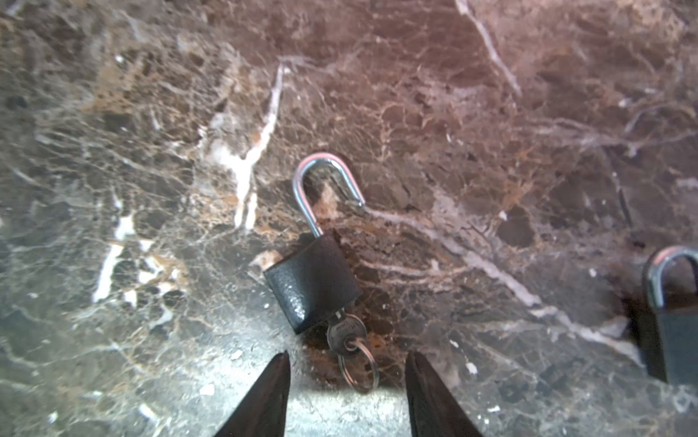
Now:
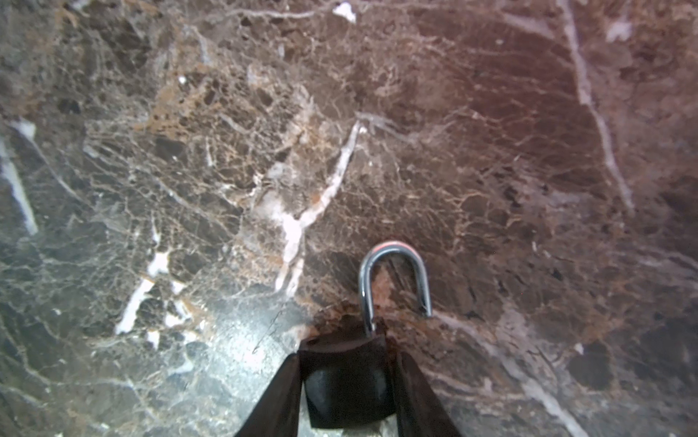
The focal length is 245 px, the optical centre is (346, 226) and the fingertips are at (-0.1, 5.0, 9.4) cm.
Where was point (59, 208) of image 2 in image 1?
[21, 198]
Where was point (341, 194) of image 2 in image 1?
[279, 128]
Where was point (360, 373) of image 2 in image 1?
[319, 268]
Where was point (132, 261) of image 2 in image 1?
[99, 231]
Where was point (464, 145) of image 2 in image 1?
[374, 66]
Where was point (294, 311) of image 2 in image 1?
[256, 241]
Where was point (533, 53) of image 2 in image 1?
out of view
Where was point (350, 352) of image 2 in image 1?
[304, 252]
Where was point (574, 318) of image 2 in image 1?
[493, 190]
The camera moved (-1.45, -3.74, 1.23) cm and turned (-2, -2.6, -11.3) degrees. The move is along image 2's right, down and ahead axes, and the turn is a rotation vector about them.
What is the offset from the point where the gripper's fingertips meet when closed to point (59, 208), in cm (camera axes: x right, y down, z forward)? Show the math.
Match in image 1: (21, 198)
Lens distortion: small
Without the rotation = (21, 198) rotated by (2, 2.6, 11.3) degrees = (59, 132)
Disparity in y = 132 - 208 = -76 px
Pixels from centre = 132 - 226 = -94 px
Depth = (focal length * move down - pixels from centre * move ahead) / disparity = (245 * (-3.74) - (-94) * 1.23) / (-76) = (-916.3 - (-115.62)) / (-76) = -800.68 / (-76) = 10.5 cm
Right of the camera = (x - centre x) * depth / focal length = (59 - 346) * 10.5 / 245 = -12.3 cm
Down from the camera = (y - centre y) * depth / focal length = (208 - 226) * 10.5 / 245 = -0.8 cm
From the fingertips = (right, down, depth) - fingertips = (-12.3, -0.8, 10.5) - (-0.1, 5.0, 9.4) = (-12.2, -5.8, 1.1) cm
Between the fingers? no
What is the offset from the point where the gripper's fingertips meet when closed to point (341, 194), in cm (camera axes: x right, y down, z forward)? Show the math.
Match in image 1: (279, 128)
Lens distortion: small
Without the rotation = (279, 128) rotated by (2, 2.6, 11.3) degrees = (311, 109)
Disparity in y = 109 - 194 = -85 px
Pixels from centre = 109 - 226 = -117 px
Depth = (focal length * move down - pixels from centre * move ahead) / disparity = (245 * (-3.74) - (-117) * 1.23) / (-85) = (-916.3 - (-143.91)) / (-85) = -772.39 / (-85) = 9.1 cm
Right of the camera = (x - centre x) * depth / focal length = (341 - 346) * 9.1 / 245 = -0.2 cm
Down from the camera = (y - centre y) * depth / focal length = (194 - 226) * 9.1 / 245 = -1.2 cm
From the fingertips = (right, down, depth) - fingertips = (-0.2, -1.2, 9.1) - (-0.1, 5.0, 9.4) = (-0.1, -6.2, -0.3) cm
Between the fingers? no
